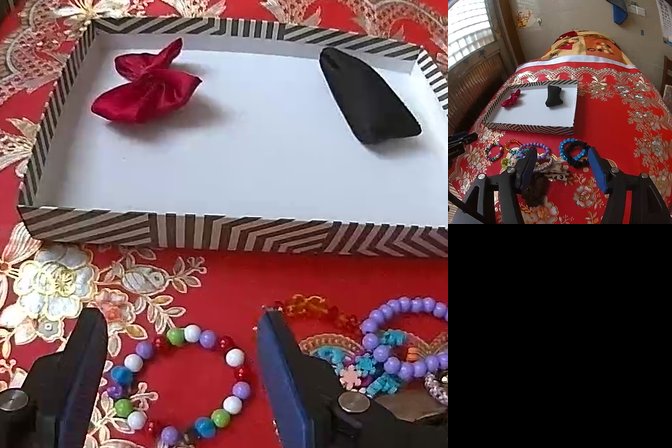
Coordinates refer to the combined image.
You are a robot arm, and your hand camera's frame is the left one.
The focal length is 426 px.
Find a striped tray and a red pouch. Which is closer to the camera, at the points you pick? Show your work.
Striped tray: at (255, 233), depth ≈ 23.5 cm
Red pouch: at (146, 85), depth ≈ 31.6 cm
Comparison: 23.5 < 31.6
Closer to the camera: striped tray
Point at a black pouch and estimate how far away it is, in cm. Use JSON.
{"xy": [369, 95], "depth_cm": 30.3}
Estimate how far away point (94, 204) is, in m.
0.277
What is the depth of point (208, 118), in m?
0.324
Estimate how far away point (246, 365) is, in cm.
21.5
